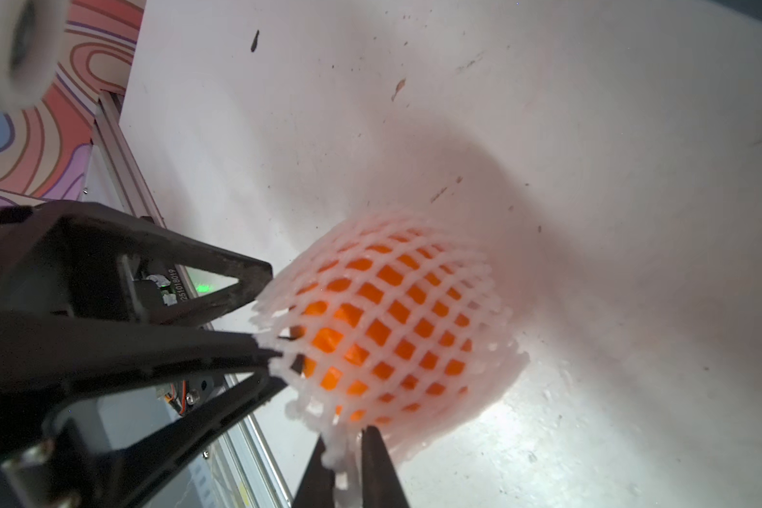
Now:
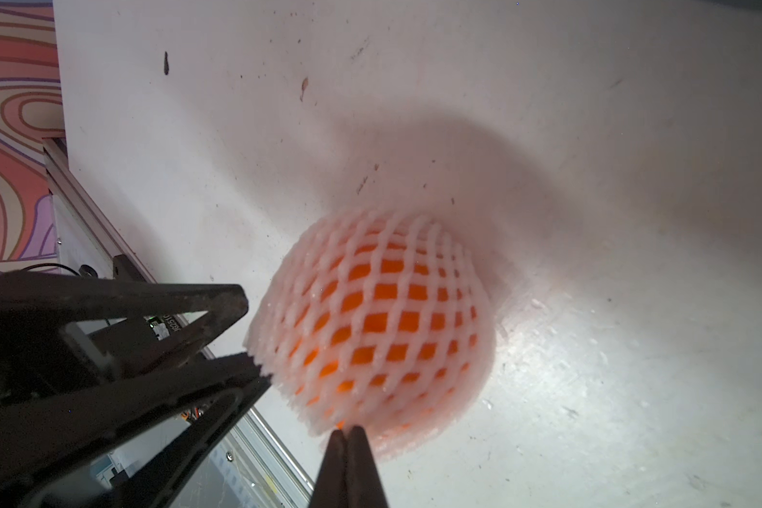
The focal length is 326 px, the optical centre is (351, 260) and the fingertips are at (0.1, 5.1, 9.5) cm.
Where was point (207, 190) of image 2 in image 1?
[262, 170]
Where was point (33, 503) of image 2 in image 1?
[59, 419]
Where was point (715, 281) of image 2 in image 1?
out of view
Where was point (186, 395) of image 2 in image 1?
[220, 358]
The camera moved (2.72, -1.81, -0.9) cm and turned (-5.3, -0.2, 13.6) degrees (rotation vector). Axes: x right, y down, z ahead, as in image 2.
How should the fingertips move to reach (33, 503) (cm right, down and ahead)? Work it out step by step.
In image 1: (59, 419)
Lens distortion: small
With the camera's turn undone = (59, 419) rotated by (5.3, 0.2, -13.6) degrees = (115, 443)
Parallax in x = 115 - 33 = 82 px
Pixels from centre = 115 - 351 = -236 px
Depth = (focal length * move right - pixels from centre * move ahead) / parallax = (326 * 2.72 - (-236) * (-0.9)) / 82 = (886.72 - 212.4) / 82 = 674.32 / 82 = 8.2 cm
Right of the camera ~ -8.1 cm
Down from the camera ~ 5.8 cm
From the fingertips = (right, down, depth) - fingertips = (-8.1, 5.8, 8.2) - (0.1, 5.1, 9.5) = (-8.2, 0.7, -1.3) cm
If I closed now, would that point be between the fingertips? no
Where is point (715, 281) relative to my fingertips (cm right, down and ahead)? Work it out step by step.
In image 1: out of view, so can't triangulate
Estimated depth ~ 9.8 cm
Right of the camera = (x - centre x) * depth / focal length = (715 - 351) * 9.8 / 326 = 10.9 cm
Down from the camera = (y - centre y) * depth / focal length = (281 - 260) * 9.8 / 326 = 0.6 cm
From the fingertips = (right, down, depth) - fingertips = (10.9, 0.6, 9.8) - (0.1, 5.1, 9.5) = (10.8, -4.5, 0.3) cm
If I closed now, would that point be between the fingertips? no
